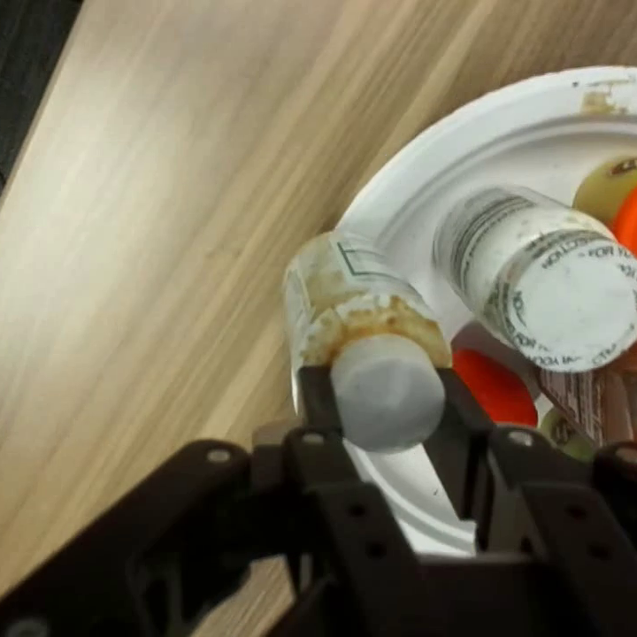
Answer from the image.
Planning a pinch grasp on the white jar: how wide is it?
Answer: I'd estimate 4 centimeters.
how far away is the white jar from the camera in this shot
Answer: Roughly 18 centimeters from the viewpoint.
